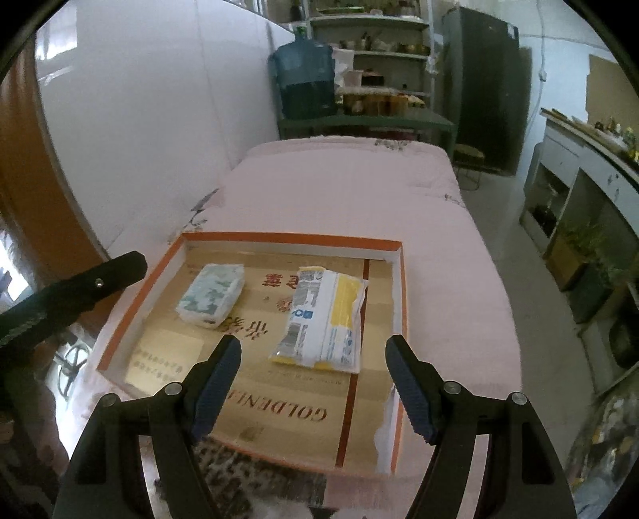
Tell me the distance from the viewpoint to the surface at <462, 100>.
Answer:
around 130.9cm
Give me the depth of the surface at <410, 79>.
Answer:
around 156.3cm
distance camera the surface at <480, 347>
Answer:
around 19.5cm
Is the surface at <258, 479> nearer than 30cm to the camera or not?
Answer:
yes
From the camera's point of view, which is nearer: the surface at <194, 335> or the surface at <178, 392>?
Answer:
the surface at <178, 392>
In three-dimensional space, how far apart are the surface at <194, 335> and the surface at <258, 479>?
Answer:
around 16.0cm
